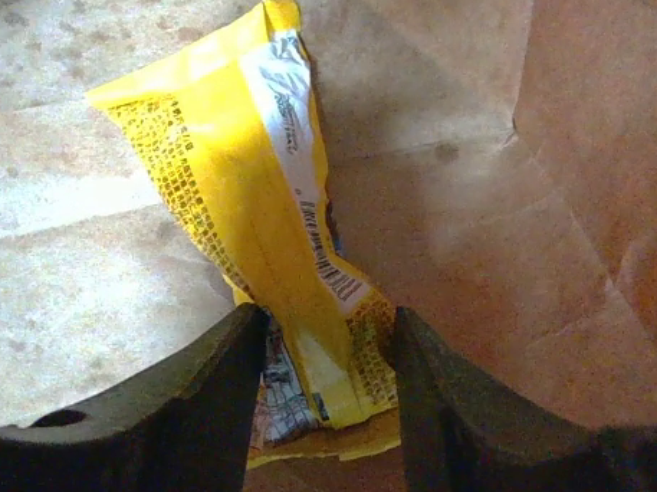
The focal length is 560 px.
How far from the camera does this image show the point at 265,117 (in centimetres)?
14.4

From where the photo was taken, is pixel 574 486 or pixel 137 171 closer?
pixel 574 486

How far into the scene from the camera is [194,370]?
0.099m

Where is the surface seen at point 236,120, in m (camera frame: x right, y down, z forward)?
(-0.023, -0.032, 0.143)

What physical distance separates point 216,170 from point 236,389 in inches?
2.26

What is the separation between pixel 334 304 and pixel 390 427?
3.6 cm

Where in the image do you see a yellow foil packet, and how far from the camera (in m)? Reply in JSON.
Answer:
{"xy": [245, 179], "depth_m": 0.143}

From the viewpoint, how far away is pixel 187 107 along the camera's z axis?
14.5 cm

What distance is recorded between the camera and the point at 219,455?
0.097 metres

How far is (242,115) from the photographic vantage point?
0.470 feet

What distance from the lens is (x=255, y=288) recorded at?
0.142m

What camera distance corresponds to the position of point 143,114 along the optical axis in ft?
0.479

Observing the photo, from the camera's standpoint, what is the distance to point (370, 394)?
14.6cm

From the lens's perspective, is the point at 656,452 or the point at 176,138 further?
the point at 176,138

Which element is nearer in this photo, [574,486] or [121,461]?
[574,486]

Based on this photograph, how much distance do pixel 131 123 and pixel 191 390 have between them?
0.083 meters

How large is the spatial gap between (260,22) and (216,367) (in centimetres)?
9.4

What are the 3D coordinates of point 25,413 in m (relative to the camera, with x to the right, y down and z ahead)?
(-0.084, 0.046, 0.157)
